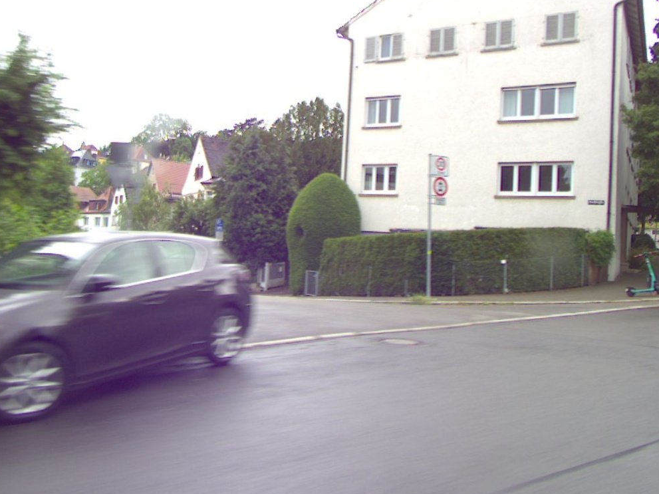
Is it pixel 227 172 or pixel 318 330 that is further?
pixel 227 172

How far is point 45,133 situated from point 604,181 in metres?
21.3

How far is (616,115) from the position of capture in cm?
2464

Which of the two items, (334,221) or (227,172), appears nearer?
(334,221)

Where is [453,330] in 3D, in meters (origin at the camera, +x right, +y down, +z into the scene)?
(1.80, 1.18, 10.08)

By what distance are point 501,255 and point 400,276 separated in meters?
3.29

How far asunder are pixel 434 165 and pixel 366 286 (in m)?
5.23

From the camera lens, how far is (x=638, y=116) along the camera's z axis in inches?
954

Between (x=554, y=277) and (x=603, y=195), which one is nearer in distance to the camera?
(x=554, y=277)

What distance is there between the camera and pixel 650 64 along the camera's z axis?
24002mm

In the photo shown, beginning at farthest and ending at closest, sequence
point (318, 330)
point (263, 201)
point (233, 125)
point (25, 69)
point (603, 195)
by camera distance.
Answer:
point (233, 125), point (263, 201), point (603, 195), point (25, 69), point (318, 330)

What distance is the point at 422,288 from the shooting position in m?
22.4

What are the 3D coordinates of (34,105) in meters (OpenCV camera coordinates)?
(-4.68, -2.15, 9.82)

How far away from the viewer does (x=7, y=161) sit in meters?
10.5

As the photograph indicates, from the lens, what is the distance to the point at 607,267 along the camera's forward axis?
85.1ft

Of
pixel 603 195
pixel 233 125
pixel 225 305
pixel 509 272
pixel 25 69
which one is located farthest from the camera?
pixel 233 125

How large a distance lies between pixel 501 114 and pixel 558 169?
444 cm

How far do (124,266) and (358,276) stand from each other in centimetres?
1776

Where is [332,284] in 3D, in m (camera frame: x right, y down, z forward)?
(0.07, 1.40, 25.76)

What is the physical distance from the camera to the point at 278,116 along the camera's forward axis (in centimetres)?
4269

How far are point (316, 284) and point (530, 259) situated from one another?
8.58 metres

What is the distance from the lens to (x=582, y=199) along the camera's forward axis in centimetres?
2635

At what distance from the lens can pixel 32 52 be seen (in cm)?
984
